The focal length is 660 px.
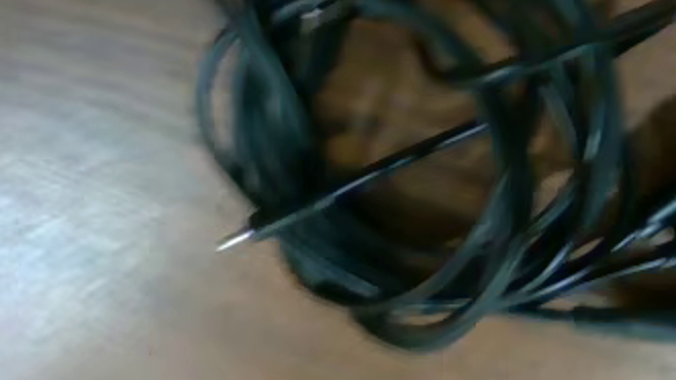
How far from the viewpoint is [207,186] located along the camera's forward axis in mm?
192

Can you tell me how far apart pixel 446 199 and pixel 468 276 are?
22mm

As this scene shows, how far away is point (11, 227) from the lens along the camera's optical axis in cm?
22.3

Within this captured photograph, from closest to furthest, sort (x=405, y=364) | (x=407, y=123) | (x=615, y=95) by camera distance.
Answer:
(x=615, y=95) → (x=407, y=123) → (x=405, y=364)

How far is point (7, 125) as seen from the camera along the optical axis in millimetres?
211

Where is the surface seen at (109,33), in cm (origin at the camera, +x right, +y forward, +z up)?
(-6.2, 18.8, 4.3)

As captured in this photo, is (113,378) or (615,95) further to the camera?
(113,378)

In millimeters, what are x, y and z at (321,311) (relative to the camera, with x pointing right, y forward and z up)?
(-4, 190, -35)

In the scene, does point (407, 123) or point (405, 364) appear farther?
point (405, 364)

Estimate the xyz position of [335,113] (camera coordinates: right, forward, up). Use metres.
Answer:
(0.000, 0.170, 0.019)

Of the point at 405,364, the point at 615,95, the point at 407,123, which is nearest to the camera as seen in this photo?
the point at 615,95

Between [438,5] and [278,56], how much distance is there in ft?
0.128

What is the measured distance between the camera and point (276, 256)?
0.190 m

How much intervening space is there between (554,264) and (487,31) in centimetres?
5.5

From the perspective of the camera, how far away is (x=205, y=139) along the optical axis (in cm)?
18.4

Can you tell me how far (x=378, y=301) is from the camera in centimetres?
16.3

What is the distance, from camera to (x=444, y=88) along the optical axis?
0.519ft

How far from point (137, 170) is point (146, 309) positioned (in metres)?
0.046

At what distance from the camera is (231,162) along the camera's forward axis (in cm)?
18.2

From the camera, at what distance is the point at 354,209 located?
17.5cm

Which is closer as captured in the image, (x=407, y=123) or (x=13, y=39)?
(x=407, y=123)

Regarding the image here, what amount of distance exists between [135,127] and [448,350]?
4.24 inches

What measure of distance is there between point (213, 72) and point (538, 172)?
87mm
